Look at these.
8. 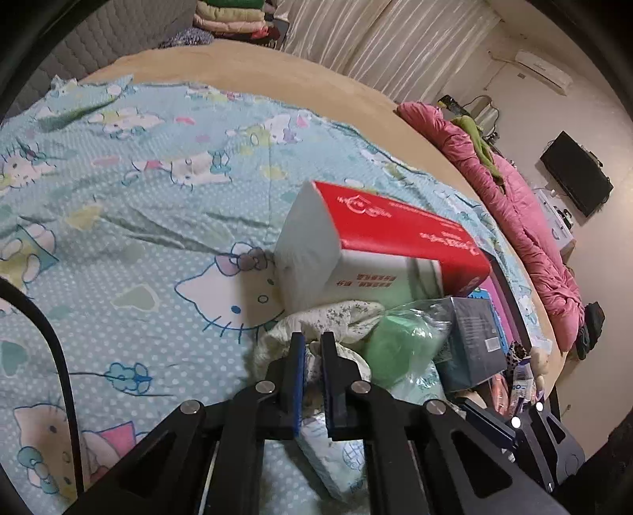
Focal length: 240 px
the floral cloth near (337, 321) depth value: 13.7 cm.
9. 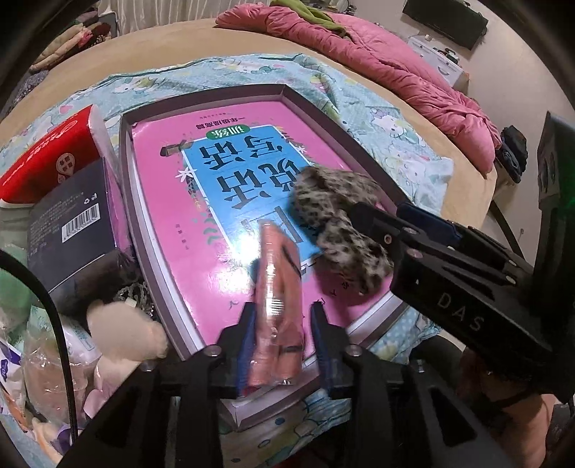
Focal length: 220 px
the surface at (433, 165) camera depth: 29.2 cm.
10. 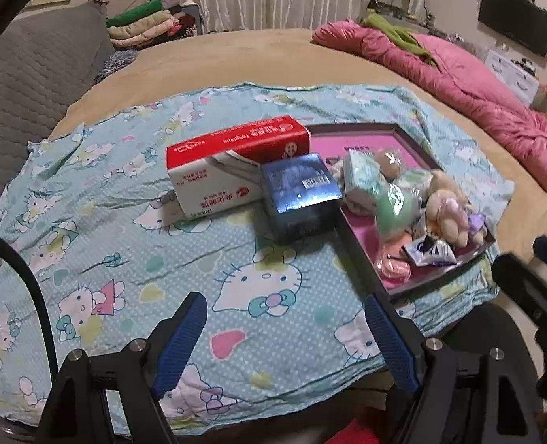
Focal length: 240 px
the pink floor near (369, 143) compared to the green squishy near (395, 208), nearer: The green squishy.
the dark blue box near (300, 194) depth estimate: 25.0 cm.
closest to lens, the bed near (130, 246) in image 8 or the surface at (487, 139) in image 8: The bed near (130, 246) in image 8.
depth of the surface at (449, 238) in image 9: 12.9 cm.
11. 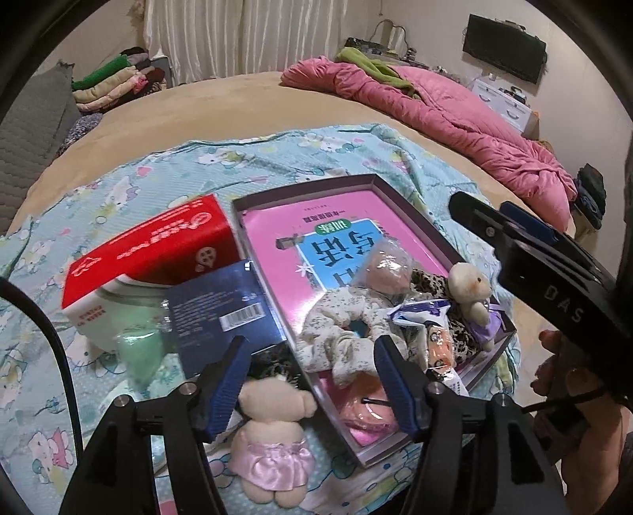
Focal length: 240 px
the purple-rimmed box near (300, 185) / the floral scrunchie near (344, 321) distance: 19.6 cm.
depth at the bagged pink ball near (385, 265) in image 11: 21.8 cm.
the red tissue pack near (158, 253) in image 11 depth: 15.8 cm.
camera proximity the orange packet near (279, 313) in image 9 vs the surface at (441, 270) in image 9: The surface at (441, 270) in image 9.
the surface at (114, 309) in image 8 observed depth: 11.5 cm.
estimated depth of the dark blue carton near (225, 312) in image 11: 15.8 cm.
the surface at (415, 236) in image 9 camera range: 9.1 cm.
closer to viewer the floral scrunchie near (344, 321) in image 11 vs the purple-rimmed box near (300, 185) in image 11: The floral scrunchie.
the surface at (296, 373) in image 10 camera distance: 20.1 cm.
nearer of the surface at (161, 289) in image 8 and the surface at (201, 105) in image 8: The surface at (161, 289) in image 8.
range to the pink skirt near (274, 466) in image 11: 12.6 cm.
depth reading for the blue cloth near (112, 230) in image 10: 29.6 cm.
